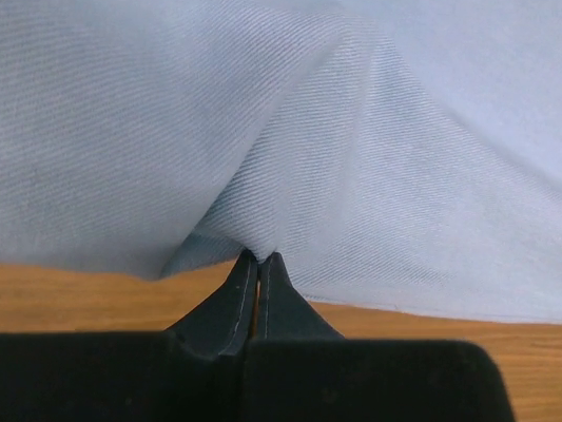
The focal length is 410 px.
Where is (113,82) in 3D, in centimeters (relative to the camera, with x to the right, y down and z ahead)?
(-5.5, -4.2, 13.4)

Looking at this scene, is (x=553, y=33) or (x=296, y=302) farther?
(x=553, y=33)

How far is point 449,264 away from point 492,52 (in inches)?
4.36

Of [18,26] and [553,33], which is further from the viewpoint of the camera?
[553,33]

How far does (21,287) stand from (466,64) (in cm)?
24.1

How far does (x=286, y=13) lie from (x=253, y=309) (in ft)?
0.354

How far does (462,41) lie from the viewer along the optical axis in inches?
7.91

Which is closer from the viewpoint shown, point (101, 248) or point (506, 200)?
point (101, 248)

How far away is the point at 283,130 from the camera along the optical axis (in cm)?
15.2

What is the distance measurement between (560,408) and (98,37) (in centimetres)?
41.2

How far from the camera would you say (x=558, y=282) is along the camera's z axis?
0.849 ft

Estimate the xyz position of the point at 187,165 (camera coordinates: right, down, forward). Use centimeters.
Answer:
(-3.2, -1.6, 14.2)

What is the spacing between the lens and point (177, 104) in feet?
0.458

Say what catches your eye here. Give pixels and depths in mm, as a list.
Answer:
- trousers (414, 109): 192 mm

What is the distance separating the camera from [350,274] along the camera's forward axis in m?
0.195

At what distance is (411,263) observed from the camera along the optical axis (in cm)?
20.6

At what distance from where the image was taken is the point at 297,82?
15.0 cm

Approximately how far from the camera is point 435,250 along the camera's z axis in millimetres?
210
